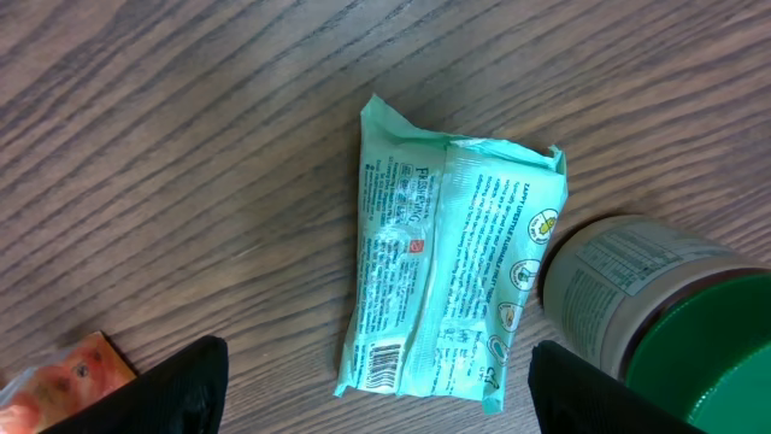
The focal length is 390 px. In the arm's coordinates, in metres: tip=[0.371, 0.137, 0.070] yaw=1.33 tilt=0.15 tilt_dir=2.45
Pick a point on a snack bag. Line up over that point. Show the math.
Snack bag: pixel (57, 387)
Spot straight below the gripper: (373, 270)
Gap right in the picture ~ -0.121 m
Gap up in the picture ~ -0.044 m
Picture right, in the arm's axes = (cos(yaw), sin(yaw)) = (cos(1.33), sin(1.33)) = (0.238, 0.971)
Picture up, in the arm's axes = (-sin(yaw), cos(yaw)) = (-0.971, 0.238)
Move = gap right * picture right + gap up * picture up = -0.121 * (0.238, 0.971) + (-0.044) * (-0.971, 0.238) = (0.014, -0.128) m
Target = tip + move = (0.371, 0.137) + (0.014, -0.128) = (0.385, 0.009) m
Length of the move = sqrt(0.014**2 + (-0.128)**2) = 0.129 m
Lined up before the move (within 0.02 m)? 0.129 >= 0.02, so no
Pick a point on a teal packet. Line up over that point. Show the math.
Teal packet: pixel (464, 194)
Spot straight below the gripper: (373, 270)
Gap right in the picture ~ 0.031 m
Gap up in the picture ~ 0.030 m
Picture right, in the arm's axes = (cos(yaw), sin(yaw)) = (cos(1.33), sin(1.33)) = (0.238, 0.971)
Picture up, in the arm's axes = (-sin(yaw), cos(yaw)) = (-0.971, 0.238)
Move = gap right * picture right + gap up * picture up = 0.031 * (0.238, 0.971) + 0.030 * (-0.971, 0.238) = (-0.022, 0.037) m
Target = tip + move = (0.371, 0.137) + (-0.022, 0.037) = (0.349, 0.174) m
Length of the move = sqrt((-0.022)**2 + 0.037**2) = 0.043 m
Lined up before the move (within 0.02 m)? 0.043 >= 0.02, so no
